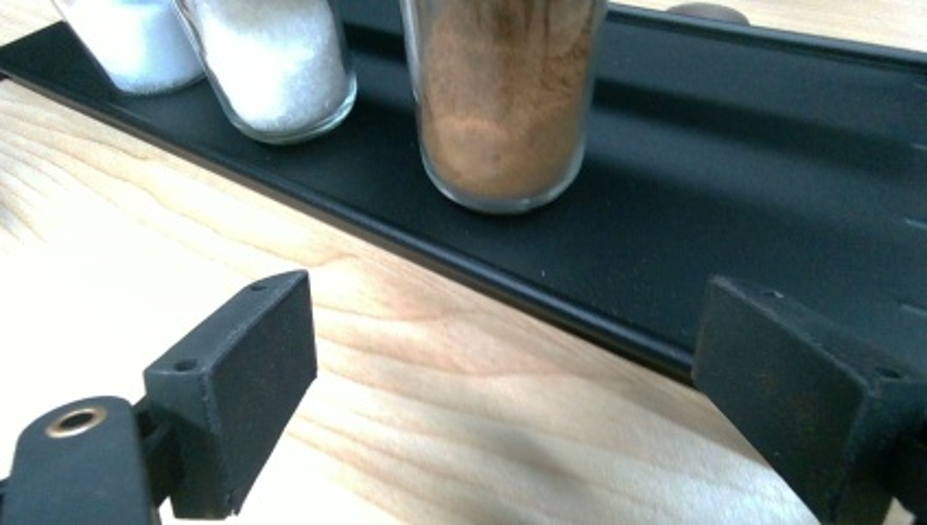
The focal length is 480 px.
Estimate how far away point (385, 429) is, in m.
0.135
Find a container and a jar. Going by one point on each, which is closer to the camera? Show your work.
Container: at (127, 29), depth ≈ 21.2 cm
Jar: at (499, 53), depth ≈ 12.9 cm
Comparison: 12.9 < 21.2
Closer to the camera: jar
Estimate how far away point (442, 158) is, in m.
0.169
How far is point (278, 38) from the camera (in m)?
0.173
